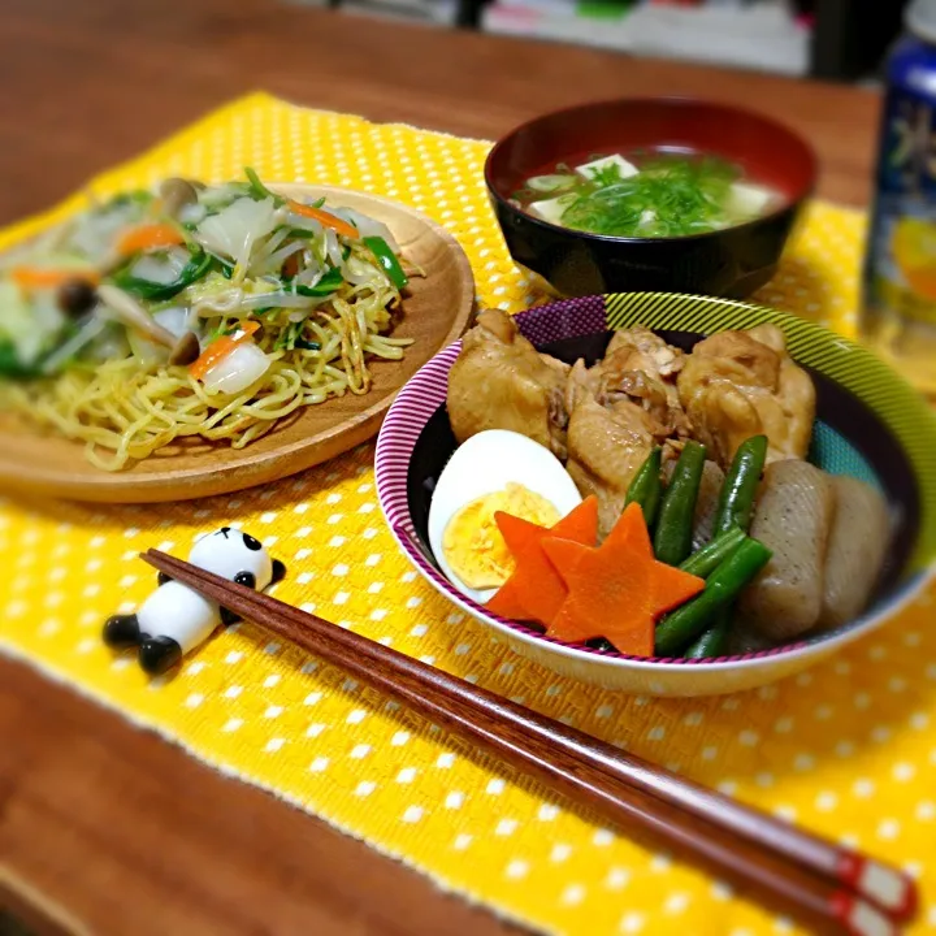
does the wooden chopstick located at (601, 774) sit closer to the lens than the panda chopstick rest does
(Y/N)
Y
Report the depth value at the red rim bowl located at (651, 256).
Roughly 408 millimeters from the viewpoint.
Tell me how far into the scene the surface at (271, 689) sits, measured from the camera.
Estimated at 363 millimeters.
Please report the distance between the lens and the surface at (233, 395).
The depth is 440 millimeters.
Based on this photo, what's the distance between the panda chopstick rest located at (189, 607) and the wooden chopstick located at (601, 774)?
Estimated: 125 millimeters.
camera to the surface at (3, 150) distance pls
The camera is 448 millimeters from the surface at (3, 150).
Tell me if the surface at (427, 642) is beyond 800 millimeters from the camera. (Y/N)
N
